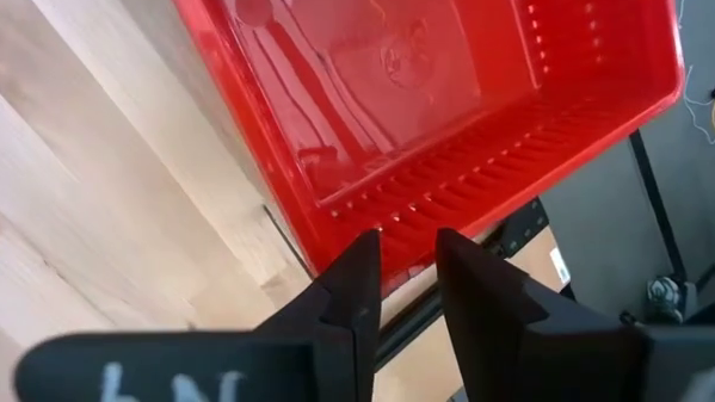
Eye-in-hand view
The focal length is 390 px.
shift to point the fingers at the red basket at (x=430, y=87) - 2 centimetres right, 4 centimetres up
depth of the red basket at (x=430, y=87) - 19 centimetres
